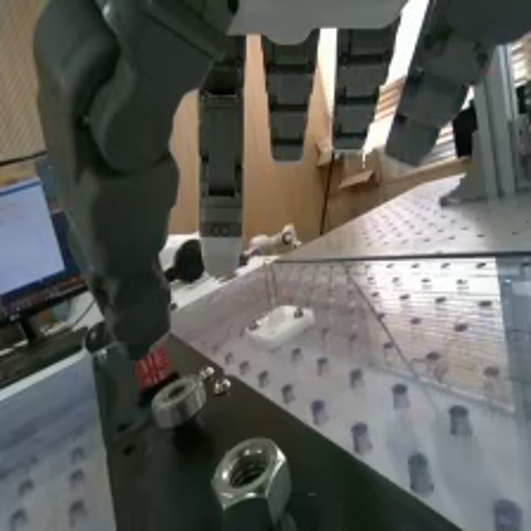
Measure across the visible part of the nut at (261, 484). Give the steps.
Real size ≈ 2.0 cm
Edge pixels: (214, 484), (290, 484)
Size in pixels = 290 − 214 = 76 px
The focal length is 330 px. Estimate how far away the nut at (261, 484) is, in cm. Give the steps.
Depth = focal length × real size / size in pixels = 330 × 2.0 / 76 = 8.7 cm
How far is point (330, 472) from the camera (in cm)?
10.1
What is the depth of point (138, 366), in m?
0.197
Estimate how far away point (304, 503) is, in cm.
9.4
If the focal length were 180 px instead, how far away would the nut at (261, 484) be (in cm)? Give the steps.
Depth = focal length × real size / size in pixels = 180 × 2.0 / 76 = 4.7 cm
